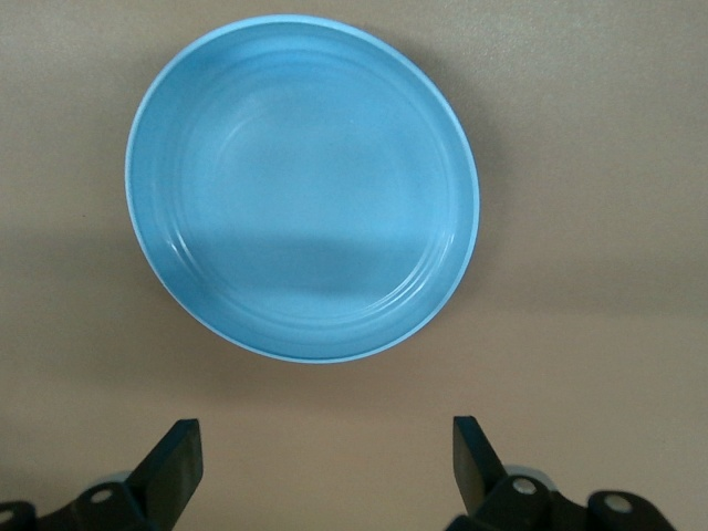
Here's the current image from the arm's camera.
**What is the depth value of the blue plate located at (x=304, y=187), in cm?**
25.0 centimeters.

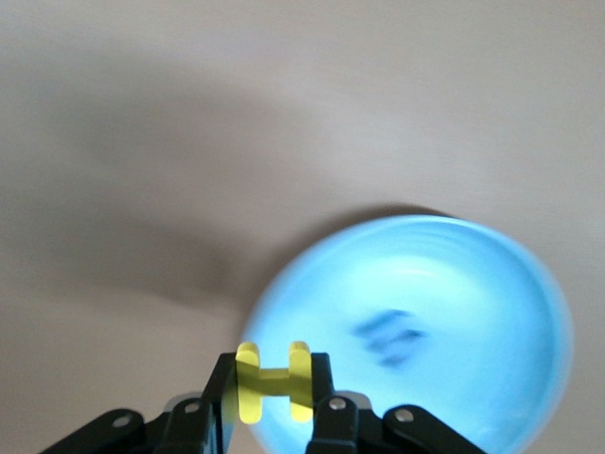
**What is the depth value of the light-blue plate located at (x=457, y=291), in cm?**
24.5 centimeters.

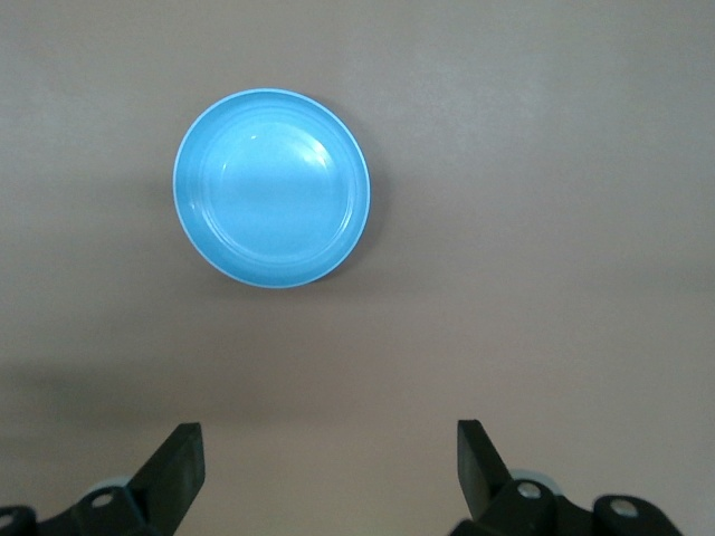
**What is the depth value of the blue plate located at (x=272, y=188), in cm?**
44.8 centimeters.

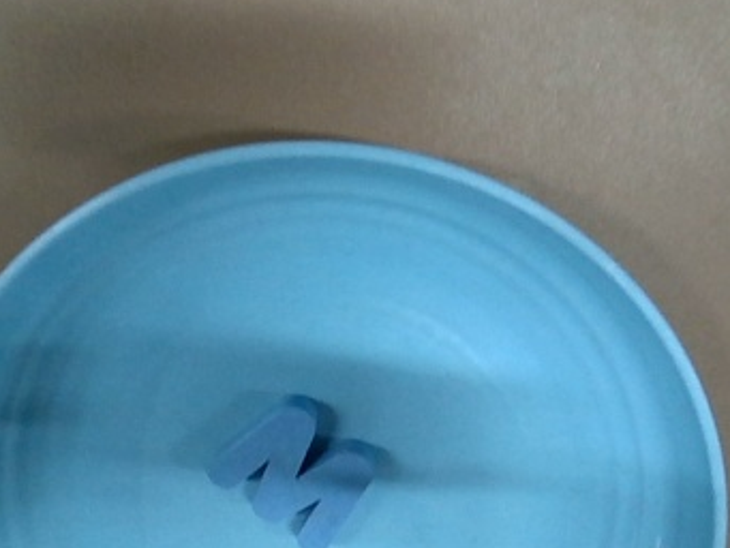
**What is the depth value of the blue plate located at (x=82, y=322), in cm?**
20.4 centimeters.

